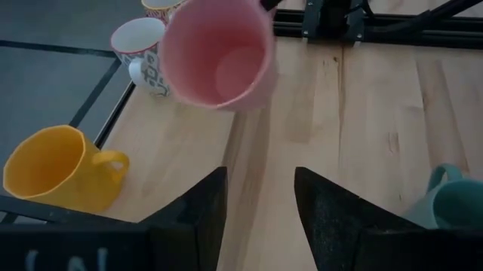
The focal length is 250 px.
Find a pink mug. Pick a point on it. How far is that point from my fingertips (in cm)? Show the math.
Where the fingertips would meet: at (266, 180), depth ≈ 11.0 cm
Pink mug: at (219, 63), depth ≈ 23.7 cm
Forward = object depth - fingertip depth = 23.7 - 11.0 = 12.7 cm
Right of the fingertips ≈ -3.4 cm
Down from the fingertips ≈ -9.2 cm
Straight-line distance = sqrt(forward^2 + right^2 + down^2) = sqrt(12.7^2 + (-3.4)^2 + (-9.2)^2) = 16.0 cm
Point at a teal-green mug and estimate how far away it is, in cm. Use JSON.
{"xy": [448, 209], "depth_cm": 28.5}
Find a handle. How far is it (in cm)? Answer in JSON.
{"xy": [108, 156], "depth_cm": 27.7}
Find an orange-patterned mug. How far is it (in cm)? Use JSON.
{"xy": [69, 159], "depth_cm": 31.1}
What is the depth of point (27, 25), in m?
2.46
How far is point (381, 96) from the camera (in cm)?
44.5
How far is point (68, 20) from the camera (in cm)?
243.6
